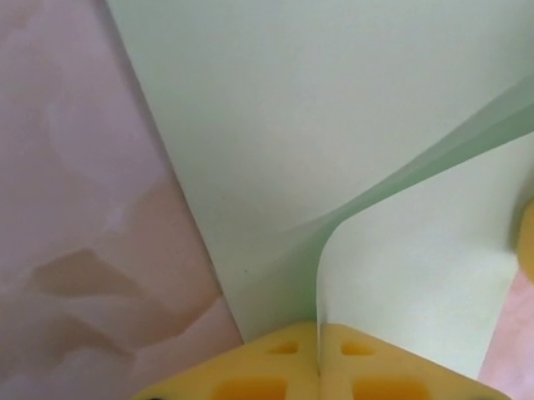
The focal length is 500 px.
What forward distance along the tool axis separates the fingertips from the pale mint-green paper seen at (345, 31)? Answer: I'd say 1.5 centimeters.
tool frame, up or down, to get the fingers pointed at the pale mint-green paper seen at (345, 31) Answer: Move the gripper up.
